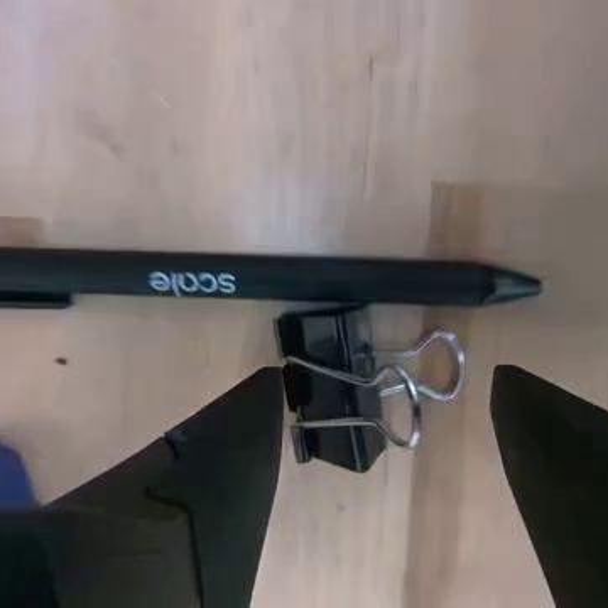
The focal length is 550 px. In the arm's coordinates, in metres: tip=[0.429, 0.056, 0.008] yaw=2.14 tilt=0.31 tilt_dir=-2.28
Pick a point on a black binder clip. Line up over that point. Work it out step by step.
Black binder clip: at (347, 411)
Spot straight below the gripper: (401, 382)
Offset right in the picture ≈ -0.012 m
Offset up in the picture ≈ -0.004 m
Picture right, in the arm's axes = (cos(yaw), sin(yaw)) = (cos(2.14), sin(2.14)) = (-0.539, 0.842)
Picture up, in the arm's axes = (-sin(yaw), cos(yaw)) = (-0.842, -0.539)
Move = offset right × picture right + offset up × picture up = -0.012 × (-0.539, 0.842) + (-0.004) × (-0.842, -0.539) = (0.010, -0.008) m
Target = tip + move = (0.429, 0.056) + (0.010, -0.008) = (0.439, 0.048) m
Distance to move = √(0.010² + (-0.008)²) = 0.013 m
Lined up before the move (within 0.02 m)? 0.013 < 0.02, so yes
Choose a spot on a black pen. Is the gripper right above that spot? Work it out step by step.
Black pen: at (217, 279)
Spot straight below the gripper: (401, 382)
Offset right in the picture ≈ -0.038 m
Offset up in the picture ≈ 0.023 m
Picture right, in the arm's axes = (cos(yaw), sin(yaw)) = (cos(2.14), sin(2.14)) = (-0.539, 0.842)
Picture up, in the arm's axes = (-sin(yaw), cos(yaw)) = (-0.842, -0.539)
Move = offset right × picture right + offset up × picture up = -0.038 × (-0.539, 0.842) + 0.023 × (-0.842, -0.539) = (0.001, -0.044) m
Target = tip + move = (0.429, 0.056) + (0.001, -0.044) = (0.430, 0.012) m
Distance to move = √(0.001² + (-0.044)²) = 0.044 m
Lined up (within 0.02 m)? 0.044 ≥ 0.02, so no
